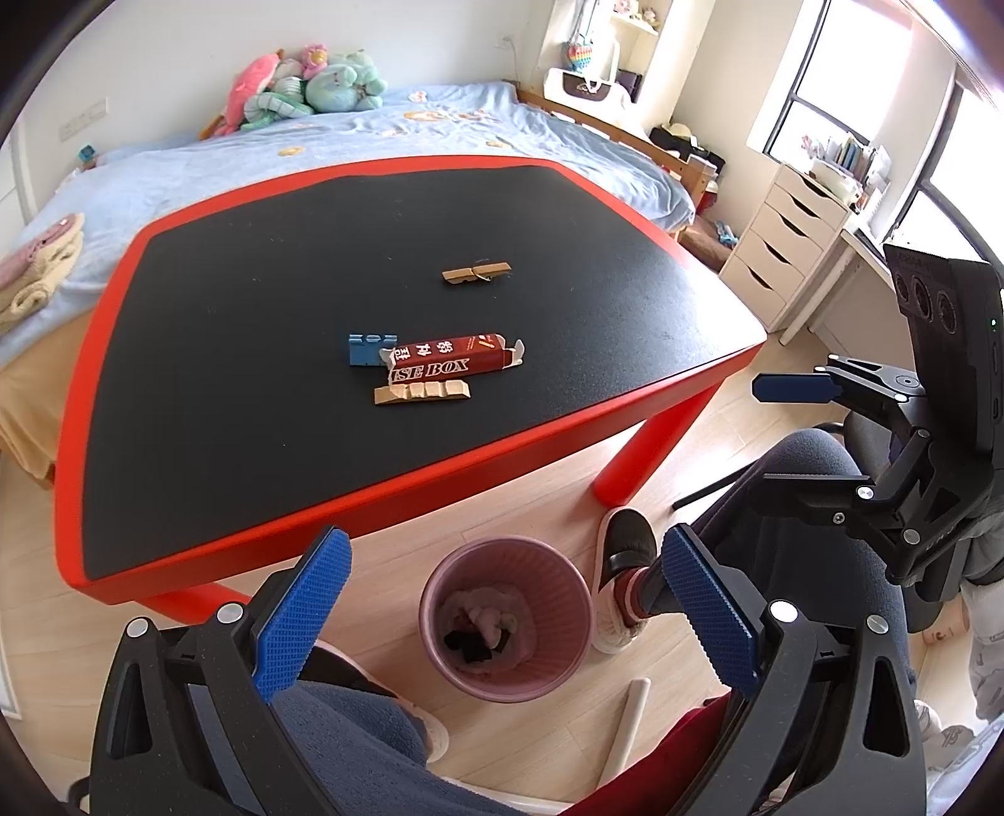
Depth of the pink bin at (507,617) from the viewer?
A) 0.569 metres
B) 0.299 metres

A

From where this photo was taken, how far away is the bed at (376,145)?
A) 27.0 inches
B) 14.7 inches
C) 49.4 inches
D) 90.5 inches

A

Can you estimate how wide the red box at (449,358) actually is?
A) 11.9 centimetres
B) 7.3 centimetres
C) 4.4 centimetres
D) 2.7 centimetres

D

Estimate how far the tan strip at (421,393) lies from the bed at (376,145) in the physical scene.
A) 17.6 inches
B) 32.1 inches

B

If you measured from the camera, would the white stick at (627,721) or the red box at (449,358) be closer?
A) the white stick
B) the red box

B

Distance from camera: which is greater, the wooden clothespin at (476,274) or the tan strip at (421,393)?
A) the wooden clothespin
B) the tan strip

A

